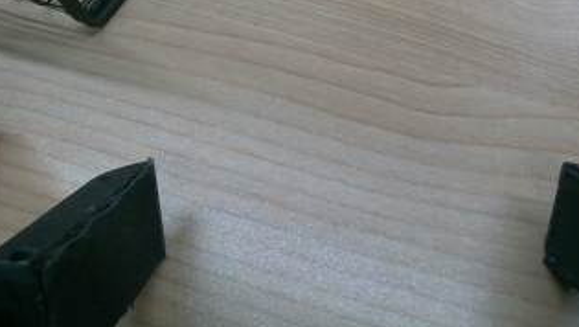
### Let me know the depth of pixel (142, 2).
135 mm

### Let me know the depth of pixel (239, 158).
108 mm

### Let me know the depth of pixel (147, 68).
123 mm

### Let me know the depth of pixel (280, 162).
106 mm

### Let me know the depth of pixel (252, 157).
108 mm

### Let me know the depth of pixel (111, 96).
119 mm

